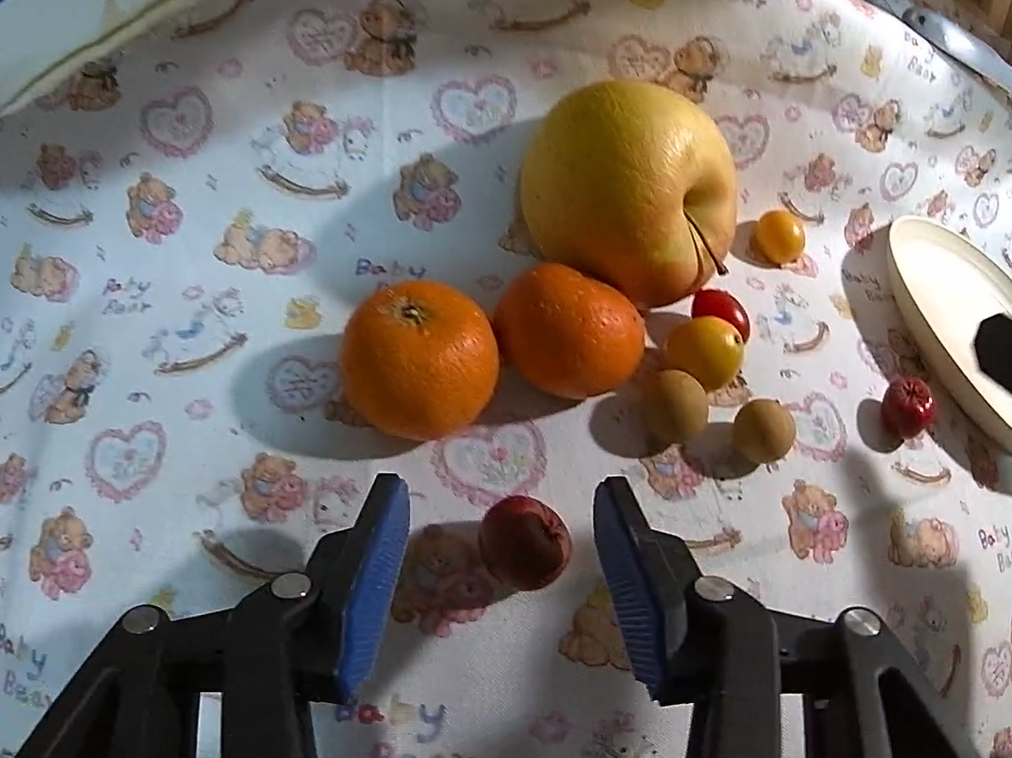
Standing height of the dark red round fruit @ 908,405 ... 2.1 cm
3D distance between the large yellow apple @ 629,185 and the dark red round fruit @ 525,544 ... 11.3 cm
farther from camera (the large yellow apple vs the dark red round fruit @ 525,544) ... The large yellow apple
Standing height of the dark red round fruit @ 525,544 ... 2.2 cm
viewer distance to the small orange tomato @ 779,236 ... 23.4 cm
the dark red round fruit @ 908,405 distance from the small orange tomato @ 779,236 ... 10.8 cm
